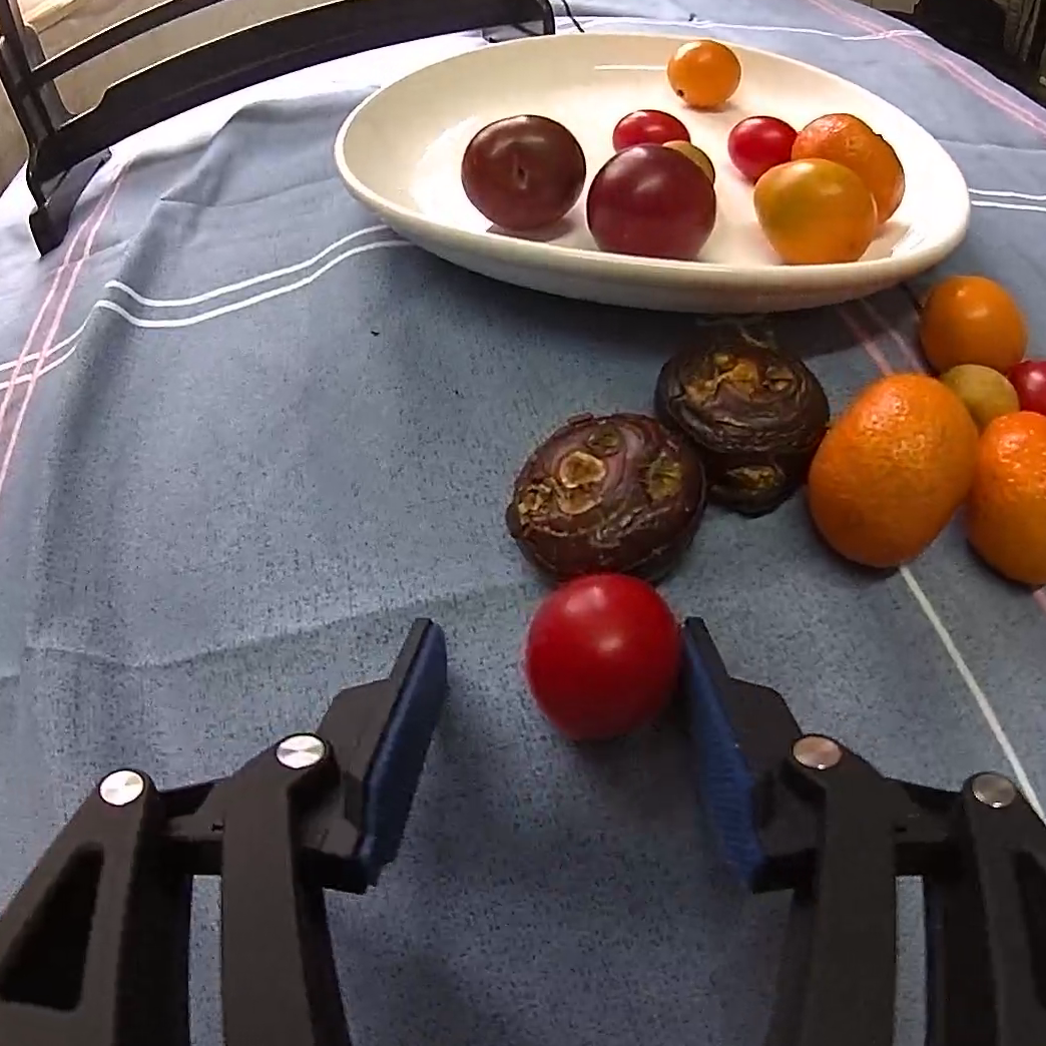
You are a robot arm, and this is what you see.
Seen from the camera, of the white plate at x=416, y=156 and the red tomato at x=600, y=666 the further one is the white plate.
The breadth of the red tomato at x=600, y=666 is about 3 centimetres.
